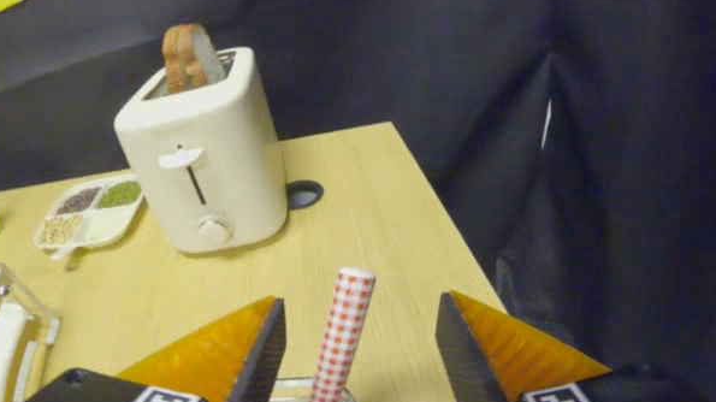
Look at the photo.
Prompt: Say the depth of the spot at (173,358).
Response: 10.0cm.

Prompt: Depth to the spot at (490,341), please.
Response: 11.4cm.

Prompt: Relative to the camera, is the spot at (644,340) nearer than the spot at (250,338)? Reply YES or NO.
Response: NO.

